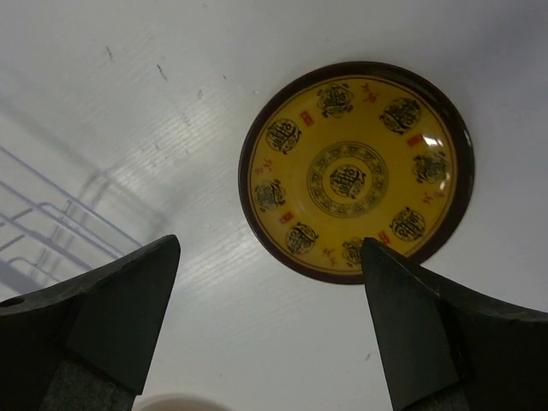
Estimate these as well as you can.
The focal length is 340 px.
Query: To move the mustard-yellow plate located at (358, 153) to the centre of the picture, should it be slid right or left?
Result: Left
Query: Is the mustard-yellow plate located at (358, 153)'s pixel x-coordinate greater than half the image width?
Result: Yes
